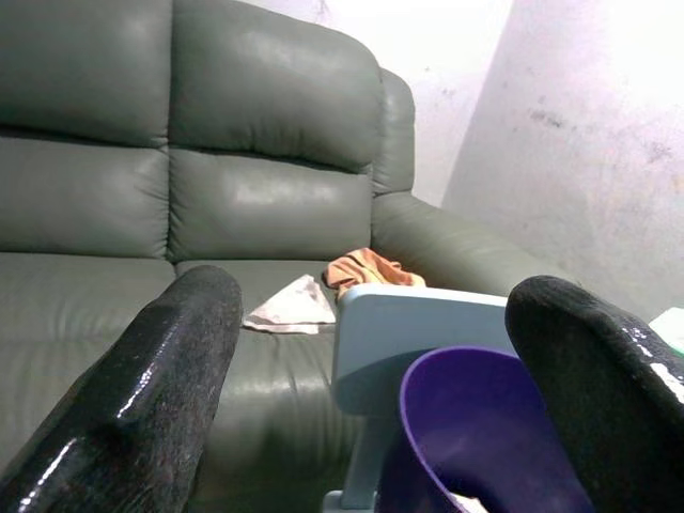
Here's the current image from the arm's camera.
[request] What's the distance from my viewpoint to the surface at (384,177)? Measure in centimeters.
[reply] 119.2 cm
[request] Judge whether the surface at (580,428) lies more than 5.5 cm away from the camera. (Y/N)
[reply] Y
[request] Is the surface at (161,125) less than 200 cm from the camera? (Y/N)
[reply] Y
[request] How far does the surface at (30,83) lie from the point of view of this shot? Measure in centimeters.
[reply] 79.7 cm
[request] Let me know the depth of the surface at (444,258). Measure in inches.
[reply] 38.1 in
